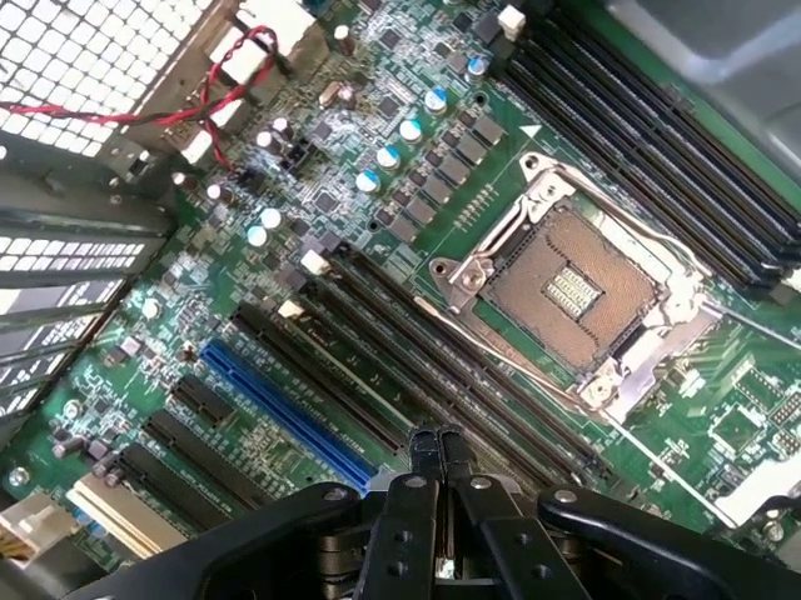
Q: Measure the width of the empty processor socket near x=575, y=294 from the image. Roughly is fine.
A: 2 inches
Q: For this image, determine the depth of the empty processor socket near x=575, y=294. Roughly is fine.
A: 8 inches
